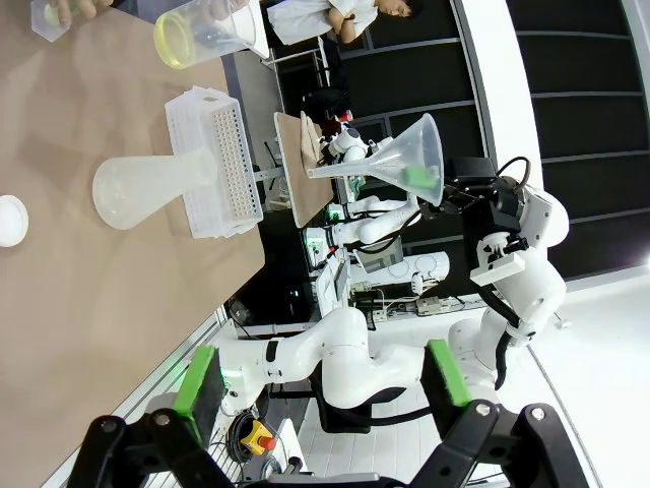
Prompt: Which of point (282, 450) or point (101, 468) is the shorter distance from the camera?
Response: point (101, 468)

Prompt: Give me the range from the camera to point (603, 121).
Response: 3.87 meters

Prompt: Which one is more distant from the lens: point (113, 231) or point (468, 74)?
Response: point (468, 74)

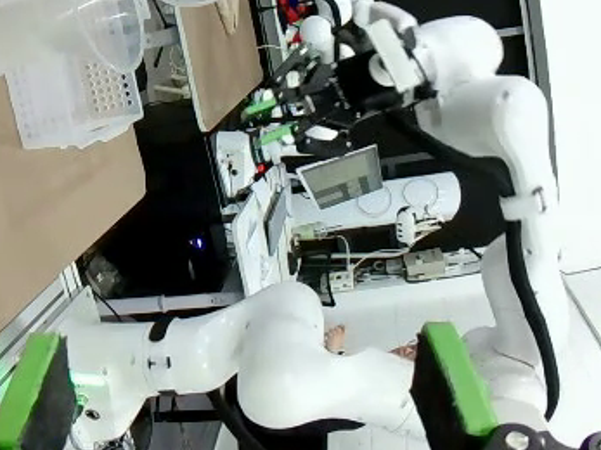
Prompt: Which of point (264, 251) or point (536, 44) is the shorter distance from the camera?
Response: point (264, 251)

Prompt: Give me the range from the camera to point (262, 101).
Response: 2.70 meters

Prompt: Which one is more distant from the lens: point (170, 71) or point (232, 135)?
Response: point (170, 71)

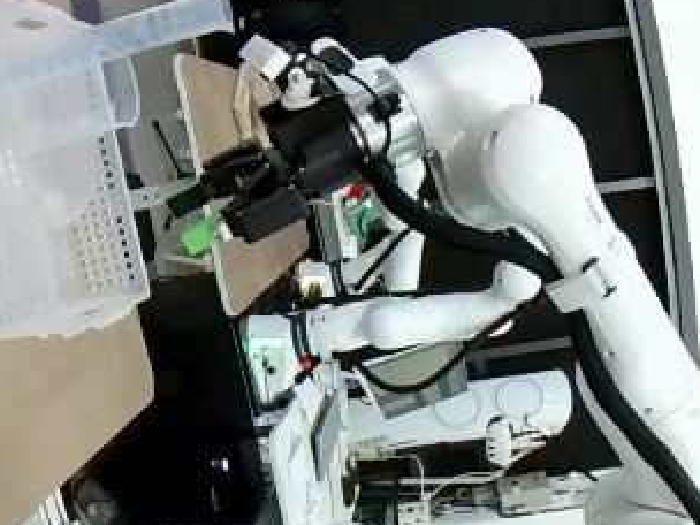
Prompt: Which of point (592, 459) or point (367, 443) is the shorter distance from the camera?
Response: point (367, 443)

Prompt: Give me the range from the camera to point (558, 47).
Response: 4.82 meters

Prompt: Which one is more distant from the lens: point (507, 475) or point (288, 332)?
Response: point (507, 475)

